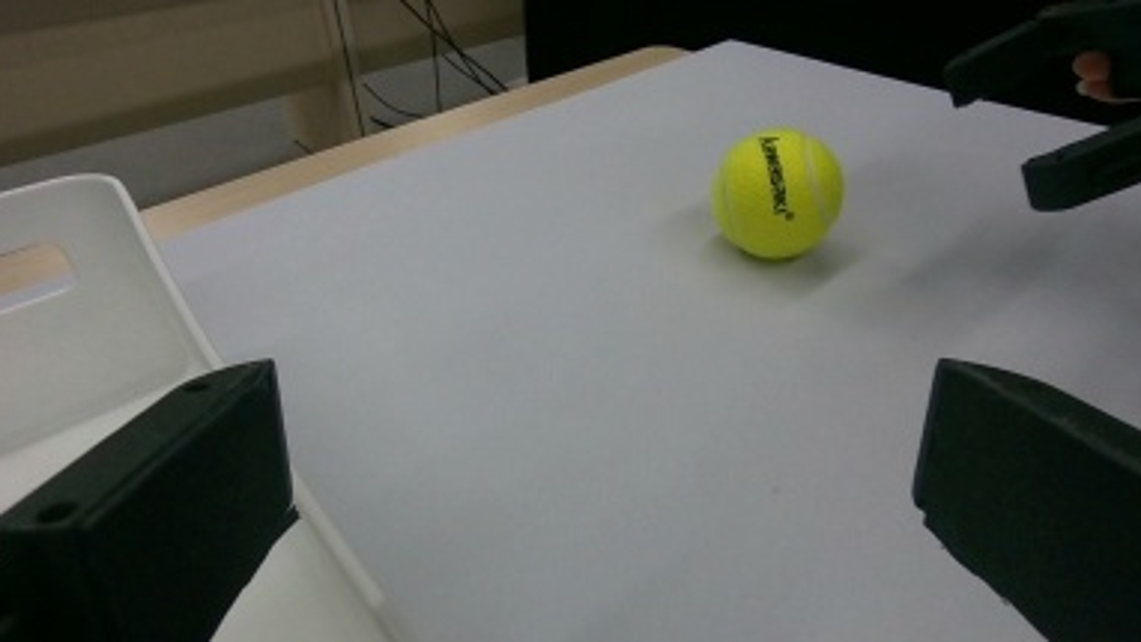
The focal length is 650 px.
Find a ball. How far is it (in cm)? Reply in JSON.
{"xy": [778, 195], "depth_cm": 32.2}
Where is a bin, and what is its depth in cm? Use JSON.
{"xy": [37, 303], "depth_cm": 25.4}
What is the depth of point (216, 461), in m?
0.072
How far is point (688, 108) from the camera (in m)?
0.546
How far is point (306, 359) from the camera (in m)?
0.306
